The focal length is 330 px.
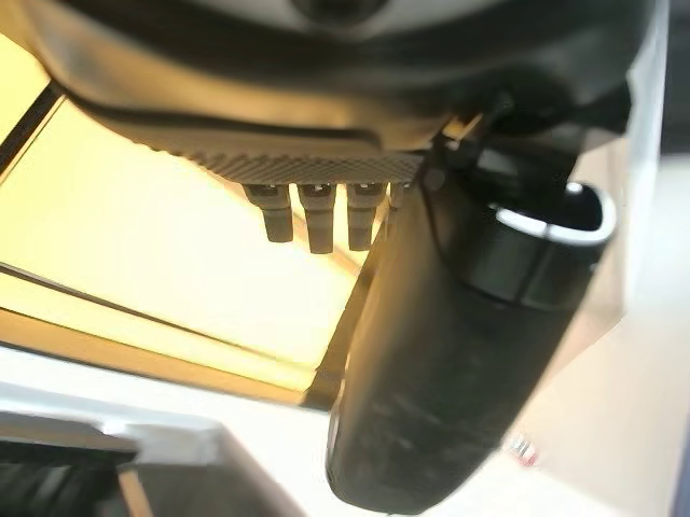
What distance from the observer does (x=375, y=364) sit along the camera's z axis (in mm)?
79

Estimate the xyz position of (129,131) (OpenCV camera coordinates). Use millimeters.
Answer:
(-43, -26, 61)

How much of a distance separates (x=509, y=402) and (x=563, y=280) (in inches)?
1.26

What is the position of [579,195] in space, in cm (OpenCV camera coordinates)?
(3.7, -1.3, 5.5)

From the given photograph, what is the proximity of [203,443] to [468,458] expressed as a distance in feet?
1.115

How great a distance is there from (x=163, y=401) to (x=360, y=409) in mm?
343

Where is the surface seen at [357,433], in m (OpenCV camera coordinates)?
(0.000, 0.045, 0.091)

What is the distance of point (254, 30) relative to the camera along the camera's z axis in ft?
0.135

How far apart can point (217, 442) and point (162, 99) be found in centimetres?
37.4

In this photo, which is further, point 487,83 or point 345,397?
point 345,397

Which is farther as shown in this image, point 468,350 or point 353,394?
point 353,394

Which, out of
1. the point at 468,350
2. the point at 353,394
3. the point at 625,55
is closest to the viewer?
the point at 625,55

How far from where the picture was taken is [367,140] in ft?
0.202

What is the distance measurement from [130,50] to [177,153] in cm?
2.9

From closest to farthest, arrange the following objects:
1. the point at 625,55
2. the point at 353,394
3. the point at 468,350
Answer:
the point at 625,55, the point at 468,350, the point at 353,394

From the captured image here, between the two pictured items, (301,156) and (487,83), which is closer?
(487,83)

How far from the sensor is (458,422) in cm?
7.6

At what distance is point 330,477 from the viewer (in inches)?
4.20

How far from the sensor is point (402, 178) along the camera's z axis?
0.082 m

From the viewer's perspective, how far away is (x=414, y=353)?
0.070 meters

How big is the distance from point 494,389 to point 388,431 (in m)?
0.030

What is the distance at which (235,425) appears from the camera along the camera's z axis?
14.41 inches

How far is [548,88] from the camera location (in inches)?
1.86
